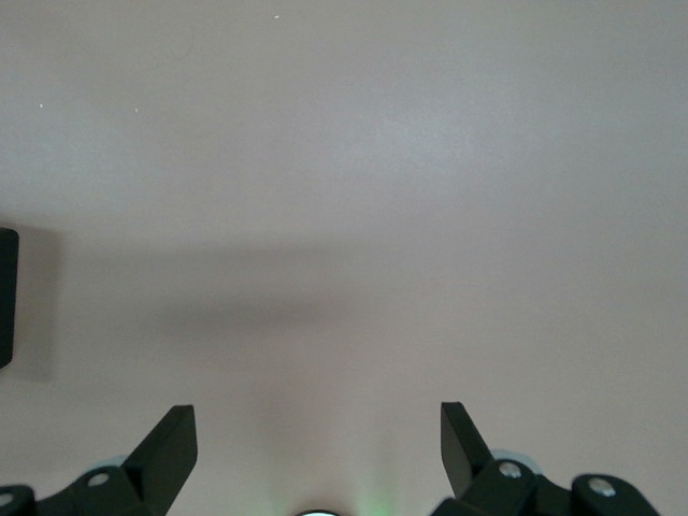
**Is point (109, 16) less than 380 mm away from where the picture was taken? Answer yes or no.**
No

**Say the depth of point (605, 48). [mm]**
Roughly 568 mm

**What's the range from the camera to point (382, 33) (mm)?**
Roughly 570 mm

